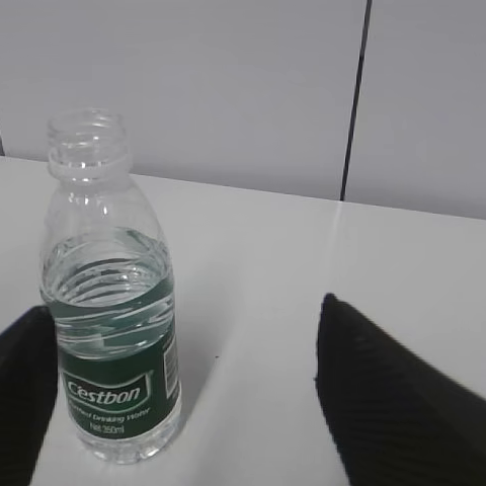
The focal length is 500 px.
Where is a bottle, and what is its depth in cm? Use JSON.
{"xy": [110, 335], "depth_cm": 21.0}
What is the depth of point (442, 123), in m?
0.423
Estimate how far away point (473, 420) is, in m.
0.070
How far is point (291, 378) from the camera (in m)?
0.299
